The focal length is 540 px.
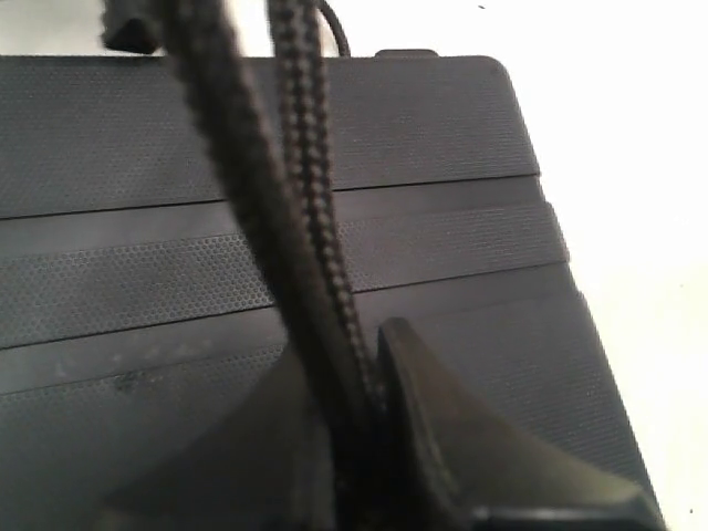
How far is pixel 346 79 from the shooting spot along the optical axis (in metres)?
0.213

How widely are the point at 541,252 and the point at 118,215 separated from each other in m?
0.149

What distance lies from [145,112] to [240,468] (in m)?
0.150

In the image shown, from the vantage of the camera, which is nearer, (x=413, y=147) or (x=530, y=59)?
(x=413, y=147)

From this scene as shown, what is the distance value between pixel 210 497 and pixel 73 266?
0.125 metres

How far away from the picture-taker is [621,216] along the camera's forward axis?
12.64 inches

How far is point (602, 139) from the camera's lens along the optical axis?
33.8 cm

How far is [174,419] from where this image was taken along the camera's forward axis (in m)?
0.153

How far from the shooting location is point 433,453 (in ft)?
0.216

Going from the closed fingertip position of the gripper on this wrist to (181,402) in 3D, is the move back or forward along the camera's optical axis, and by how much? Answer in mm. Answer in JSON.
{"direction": "forward", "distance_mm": 36}

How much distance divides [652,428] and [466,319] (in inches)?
6.26

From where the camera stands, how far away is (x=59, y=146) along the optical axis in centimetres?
17.1

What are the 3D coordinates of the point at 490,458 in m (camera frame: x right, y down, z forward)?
(0.016, 0.025, 0.064)

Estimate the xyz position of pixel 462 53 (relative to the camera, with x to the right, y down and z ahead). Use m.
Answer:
(0.066, -0.112, 0.327)

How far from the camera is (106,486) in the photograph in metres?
0.143

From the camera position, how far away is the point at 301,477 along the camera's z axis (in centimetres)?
6.2

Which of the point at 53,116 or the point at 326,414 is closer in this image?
the point at 326,414

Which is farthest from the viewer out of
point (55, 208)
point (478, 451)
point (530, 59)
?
point (530, 59)

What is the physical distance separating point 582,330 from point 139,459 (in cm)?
15.4

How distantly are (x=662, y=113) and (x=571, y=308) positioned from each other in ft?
0.752

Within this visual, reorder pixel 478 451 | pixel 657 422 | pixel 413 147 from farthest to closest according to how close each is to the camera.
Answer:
pixel 657 422 → pixel 413 147 → pixel 478 451

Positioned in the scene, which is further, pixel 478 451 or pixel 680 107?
pixel 680 107

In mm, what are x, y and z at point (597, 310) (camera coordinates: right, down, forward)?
(131, 37, 293)

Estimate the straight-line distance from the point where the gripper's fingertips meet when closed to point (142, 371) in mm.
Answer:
71

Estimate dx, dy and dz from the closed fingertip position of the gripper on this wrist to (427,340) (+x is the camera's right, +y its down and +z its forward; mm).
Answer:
(23, 1, 61)

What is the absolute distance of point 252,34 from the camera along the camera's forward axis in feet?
0.939

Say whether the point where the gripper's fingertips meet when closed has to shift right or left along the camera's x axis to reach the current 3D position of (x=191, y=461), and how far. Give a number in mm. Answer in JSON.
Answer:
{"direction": "left", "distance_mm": 21}
